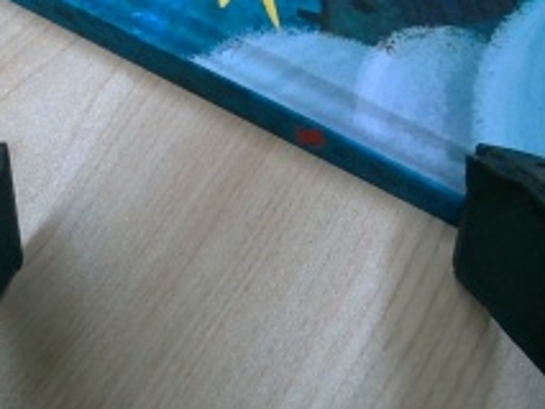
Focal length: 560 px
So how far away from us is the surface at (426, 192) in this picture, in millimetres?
Estimated at 105 mm.
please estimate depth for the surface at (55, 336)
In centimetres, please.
Close to 9.3 cm.
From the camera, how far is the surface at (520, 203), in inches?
The camera is 3.2 in from the surface at (520, 203).
